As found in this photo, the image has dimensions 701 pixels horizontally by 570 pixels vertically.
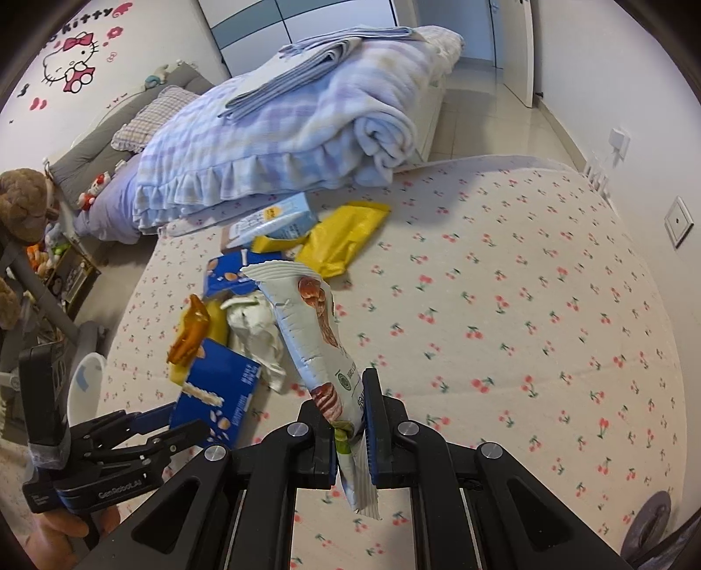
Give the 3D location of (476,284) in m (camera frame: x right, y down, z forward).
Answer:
(0.116, -0.023, 0.235)

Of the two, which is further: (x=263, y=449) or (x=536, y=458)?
(x=536, y=458)

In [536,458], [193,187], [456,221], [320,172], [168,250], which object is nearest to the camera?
[536,458]

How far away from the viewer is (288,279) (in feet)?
0.26

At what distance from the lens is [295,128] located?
267 millimetres

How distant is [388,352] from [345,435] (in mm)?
145

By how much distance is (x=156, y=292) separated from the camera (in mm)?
347

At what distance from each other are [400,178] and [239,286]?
0.25m

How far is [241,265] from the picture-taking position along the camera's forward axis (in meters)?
0.28

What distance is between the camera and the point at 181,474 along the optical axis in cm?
5.1

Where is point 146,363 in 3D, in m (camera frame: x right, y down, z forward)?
(-0.275, 0.073, 0.280)

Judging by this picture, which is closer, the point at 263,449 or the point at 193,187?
the point at 263,449

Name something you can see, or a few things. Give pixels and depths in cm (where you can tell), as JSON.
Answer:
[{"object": "bin", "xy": [83, 385]}, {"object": "snack bag", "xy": [313, 333], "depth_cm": 7.9}, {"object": "table", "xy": [525, 307], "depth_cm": 21.1}]

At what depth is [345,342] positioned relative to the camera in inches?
9.35

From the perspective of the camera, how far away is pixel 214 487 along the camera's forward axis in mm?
49

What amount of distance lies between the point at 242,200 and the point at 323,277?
232mm

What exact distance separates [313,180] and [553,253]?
0.30 metres

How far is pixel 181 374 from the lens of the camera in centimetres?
22.4
